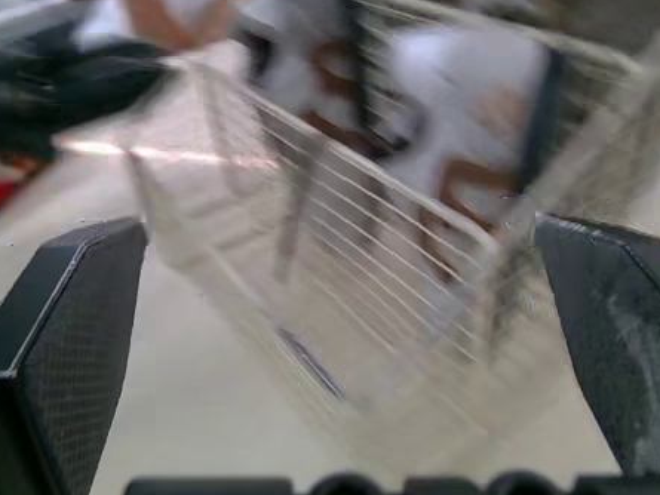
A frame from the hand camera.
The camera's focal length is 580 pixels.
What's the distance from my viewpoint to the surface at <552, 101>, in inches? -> 7.9
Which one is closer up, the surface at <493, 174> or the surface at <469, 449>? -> surface at <493, 174>
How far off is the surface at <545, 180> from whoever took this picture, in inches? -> 8.1
